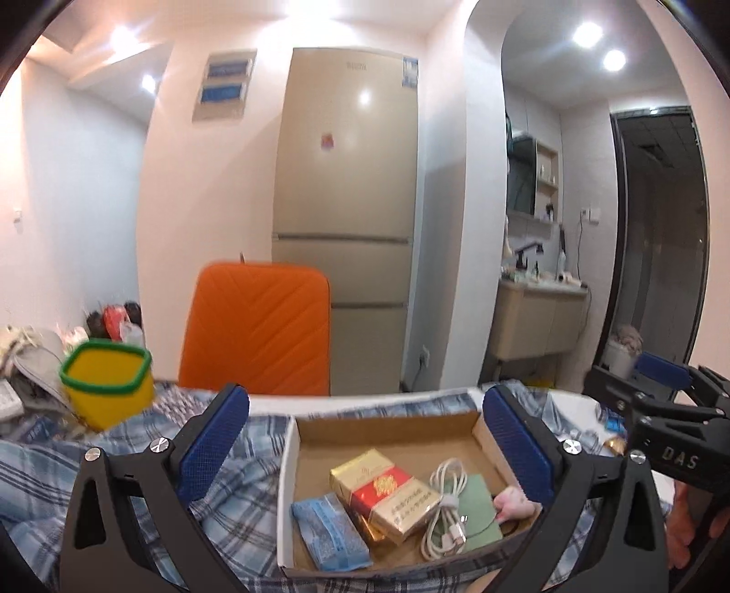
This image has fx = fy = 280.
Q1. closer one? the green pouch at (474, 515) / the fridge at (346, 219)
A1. Pretty sure it's the green pouch.

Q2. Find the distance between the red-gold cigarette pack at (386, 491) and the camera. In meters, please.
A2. It's 0.200 m away.

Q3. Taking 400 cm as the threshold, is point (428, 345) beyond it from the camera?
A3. no

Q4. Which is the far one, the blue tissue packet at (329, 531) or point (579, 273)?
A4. The more distant is point (579, 273).

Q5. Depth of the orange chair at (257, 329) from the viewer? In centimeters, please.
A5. The depth is 57.0 cm.

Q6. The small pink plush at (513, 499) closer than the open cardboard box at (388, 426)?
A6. yes

